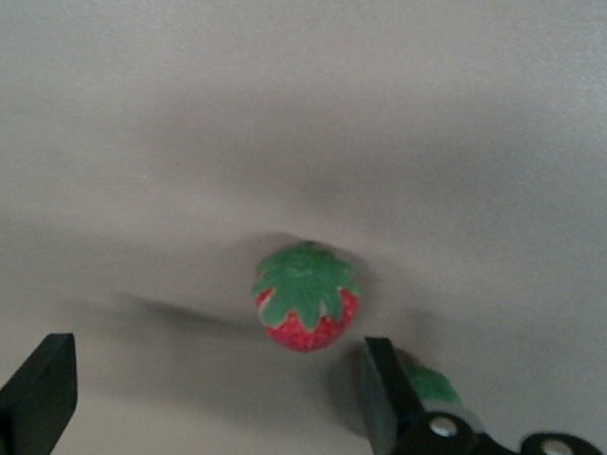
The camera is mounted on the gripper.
Question: how wide is the strawberry, more than 6 centimetres? Return a boolean.
Answer: false

